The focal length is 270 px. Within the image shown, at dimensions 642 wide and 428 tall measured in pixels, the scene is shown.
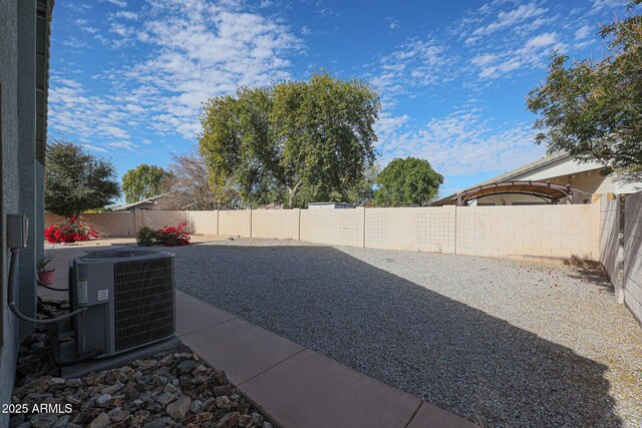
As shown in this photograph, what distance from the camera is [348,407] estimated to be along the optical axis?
5.98ft

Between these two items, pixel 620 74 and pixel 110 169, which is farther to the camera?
pixel 110 169

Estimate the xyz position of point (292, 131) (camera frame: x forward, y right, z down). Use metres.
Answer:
(17.31, -1.82, -5.24)

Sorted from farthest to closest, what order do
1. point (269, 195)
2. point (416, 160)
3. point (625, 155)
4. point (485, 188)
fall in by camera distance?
1. point (416, 160)
2. point (269, 195)
3. point (485, 188)
4. point (625, 155)

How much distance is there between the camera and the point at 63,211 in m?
14.9

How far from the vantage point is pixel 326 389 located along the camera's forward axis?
1997mm

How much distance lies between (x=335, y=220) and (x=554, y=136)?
8692 millimetres

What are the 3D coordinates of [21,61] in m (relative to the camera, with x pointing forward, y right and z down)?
(2.53, -2.79, -1.42)

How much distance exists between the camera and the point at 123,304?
2129 mm

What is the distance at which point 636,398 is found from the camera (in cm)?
212

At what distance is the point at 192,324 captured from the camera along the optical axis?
3152 mm

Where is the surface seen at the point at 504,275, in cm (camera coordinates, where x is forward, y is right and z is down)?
(646, 435, 145)

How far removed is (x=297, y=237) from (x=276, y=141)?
7533mm

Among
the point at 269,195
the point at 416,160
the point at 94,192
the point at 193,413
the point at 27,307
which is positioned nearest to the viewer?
the point at 193,413

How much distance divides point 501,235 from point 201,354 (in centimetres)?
921

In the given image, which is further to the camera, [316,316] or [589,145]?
[589,145]

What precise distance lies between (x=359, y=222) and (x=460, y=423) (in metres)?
10.4

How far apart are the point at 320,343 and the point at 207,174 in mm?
21793

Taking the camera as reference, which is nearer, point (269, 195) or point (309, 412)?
point (309, 412)

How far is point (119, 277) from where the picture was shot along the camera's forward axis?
210cm

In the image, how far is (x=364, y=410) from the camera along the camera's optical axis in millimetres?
1804

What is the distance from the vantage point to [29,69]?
101 inches

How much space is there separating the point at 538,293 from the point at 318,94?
49.5 ft
